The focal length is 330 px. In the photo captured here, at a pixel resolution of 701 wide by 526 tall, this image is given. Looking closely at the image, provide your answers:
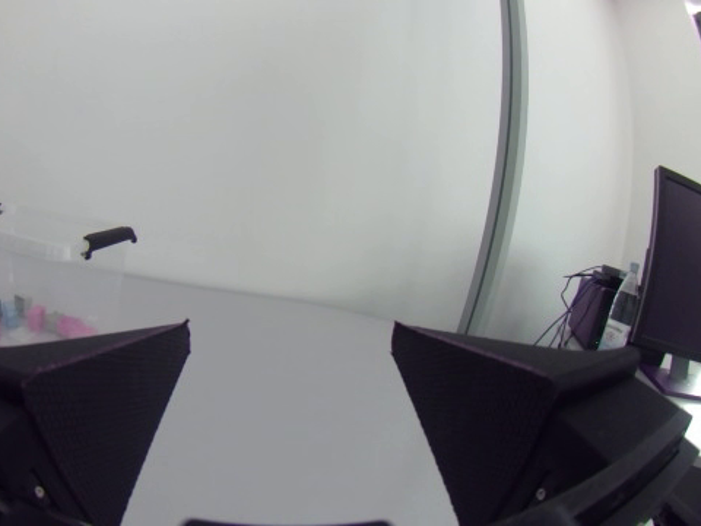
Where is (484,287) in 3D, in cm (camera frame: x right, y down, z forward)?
(30.8, 5.7, 71.9)

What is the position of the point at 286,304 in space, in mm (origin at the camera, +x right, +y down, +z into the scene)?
(-148, 99, 768)

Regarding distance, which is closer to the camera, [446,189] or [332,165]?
[332,165]

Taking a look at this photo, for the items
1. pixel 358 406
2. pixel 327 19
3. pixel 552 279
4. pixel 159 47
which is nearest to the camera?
pixel 358 406

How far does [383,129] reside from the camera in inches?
31.39

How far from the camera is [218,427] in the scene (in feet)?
1.015

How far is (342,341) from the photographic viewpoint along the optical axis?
631 mm

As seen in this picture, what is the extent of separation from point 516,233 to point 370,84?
0.690 m

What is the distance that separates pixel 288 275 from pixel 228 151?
33.3 cm

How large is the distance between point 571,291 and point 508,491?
1.502 m

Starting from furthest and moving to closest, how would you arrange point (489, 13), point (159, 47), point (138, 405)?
point (489, 13) > point (159, 47) > point (138, 405)

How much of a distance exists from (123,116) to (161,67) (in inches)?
5.84

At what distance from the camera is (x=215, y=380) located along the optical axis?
15.59 inches

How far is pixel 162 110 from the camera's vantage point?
618mm

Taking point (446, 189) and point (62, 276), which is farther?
point (446, 189)

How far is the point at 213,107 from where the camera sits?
657 millimetres

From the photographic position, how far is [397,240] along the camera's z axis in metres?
0.881

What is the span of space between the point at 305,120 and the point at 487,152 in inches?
21.81

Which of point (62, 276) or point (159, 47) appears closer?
point (62, 276)

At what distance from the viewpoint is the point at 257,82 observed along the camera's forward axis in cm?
67.4

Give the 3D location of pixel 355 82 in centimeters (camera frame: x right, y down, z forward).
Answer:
(2.7, -44.8, 74.7)

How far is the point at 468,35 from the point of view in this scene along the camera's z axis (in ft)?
2.652

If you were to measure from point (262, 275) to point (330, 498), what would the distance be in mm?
602
